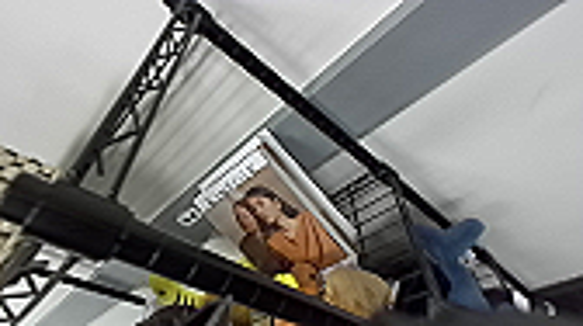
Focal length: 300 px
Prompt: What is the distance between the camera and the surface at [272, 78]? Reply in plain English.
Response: 421 mm from the camera.

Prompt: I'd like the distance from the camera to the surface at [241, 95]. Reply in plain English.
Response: Close to 518 mm.

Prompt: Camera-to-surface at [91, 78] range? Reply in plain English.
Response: About 509 mm.

